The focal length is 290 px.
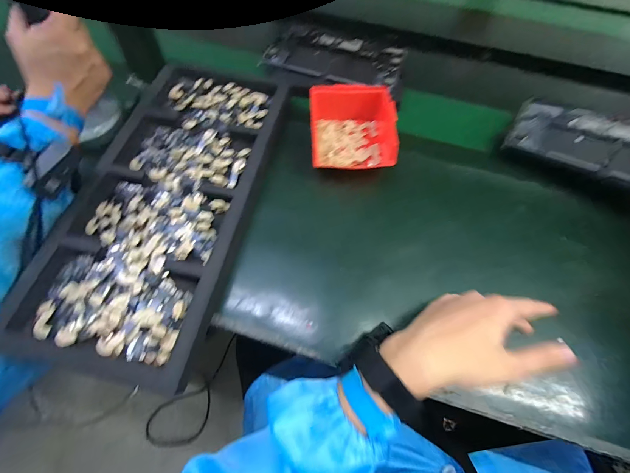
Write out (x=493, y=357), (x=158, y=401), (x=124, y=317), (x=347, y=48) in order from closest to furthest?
(x=493, y=357), (x=124, y=317), (x=347, y=48), (x=158, y=401)

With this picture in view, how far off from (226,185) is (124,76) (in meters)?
0.329

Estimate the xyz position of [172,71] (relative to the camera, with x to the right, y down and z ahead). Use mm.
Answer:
(-246, -283, 492)

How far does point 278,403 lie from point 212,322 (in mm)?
143

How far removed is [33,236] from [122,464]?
37.85 inches

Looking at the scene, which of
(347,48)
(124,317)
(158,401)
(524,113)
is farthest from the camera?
(158,401)

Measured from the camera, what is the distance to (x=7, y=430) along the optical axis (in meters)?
0.890

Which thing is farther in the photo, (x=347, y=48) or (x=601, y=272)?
(x=347, y=48)

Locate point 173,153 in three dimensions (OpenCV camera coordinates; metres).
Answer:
(-0.215, -0.126, 0.434)

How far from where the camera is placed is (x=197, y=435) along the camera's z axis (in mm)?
912

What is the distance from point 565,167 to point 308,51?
1.654ft

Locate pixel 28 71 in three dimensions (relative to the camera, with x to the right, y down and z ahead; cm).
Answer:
(-35.9, -20.6, 35.8)

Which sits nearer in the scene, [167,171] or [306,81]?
[167,171]

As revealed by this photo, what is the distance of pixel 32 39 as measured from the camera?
1.141 feet

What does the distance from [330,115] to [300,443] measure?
457 millimetres

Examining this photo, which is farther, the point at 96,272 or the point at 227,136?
the point at 227,136

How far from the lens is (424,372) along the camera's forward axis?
0.750 feet

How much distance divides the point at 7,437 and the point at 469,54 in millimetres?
1666

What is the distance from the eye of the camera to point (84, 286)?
349mm

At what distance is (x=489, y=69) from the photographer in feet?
2.075

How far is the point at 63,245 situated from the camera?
1.155 ft

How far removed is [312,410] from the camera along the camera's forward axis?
0.239 metres

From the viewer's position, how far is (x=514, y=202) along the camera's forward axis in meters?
0.446
